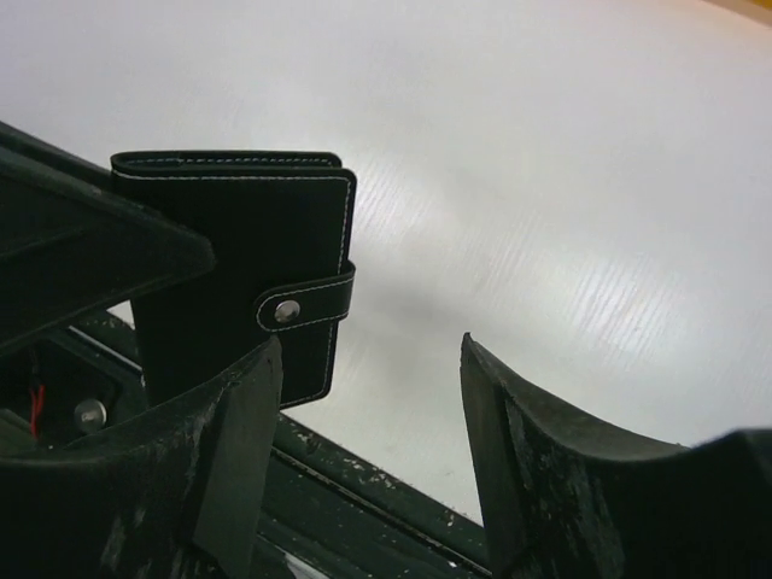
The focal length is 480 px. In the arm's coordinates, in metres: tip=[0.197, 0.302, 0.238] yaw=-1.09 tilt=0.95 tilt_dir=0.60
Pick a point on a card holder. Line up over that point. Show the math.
Card holder: pixel (274, 211)
Going straight down, the gripper lands at: (426, 337)
Offset right in the image: about -0.033 m
Offset up in the image: about 0.048 m
Image right, in the arm's axes = (cos(yaw), sin(yaw)) = (cos(-1.09), sin(-1.09)) = (0.462, -0.887)
Image up, in the arm's axes = (-sin(yaw), cos(yaw)) = (0.887, 0.462)
Move = offset right * image right + offset up * image up = -0.033 * (0.462, -0.887) + 0.048 * (0.887, 0.462) = (0.027, 0.051) m
Target = tip + move = (0.197, 0.302) + (0.027, 0.051) = (0.224, 0.353) m
Distance to move = sqrt(0.027^2 + 0.051^2) = 0.058 m
Lined up to begin with (within 0.02 m)? 0.058 >= 0.02, so no
